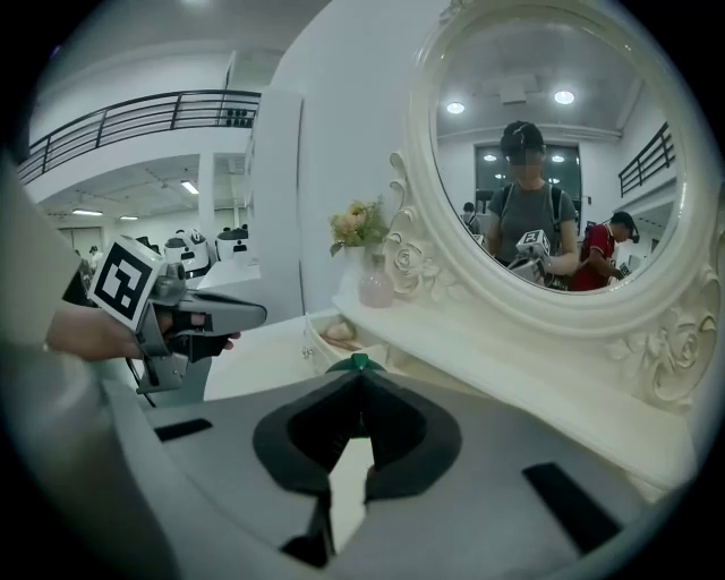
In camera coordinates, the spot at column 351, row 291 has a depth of 454 millimeters.
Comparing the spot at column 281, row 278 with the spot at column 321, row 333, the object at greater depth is the spot at column 281, row 278.
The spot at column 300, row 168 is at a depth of 814 millimeters.
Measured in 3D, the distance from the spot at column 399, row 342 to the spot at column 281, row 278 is 913 millimeters.
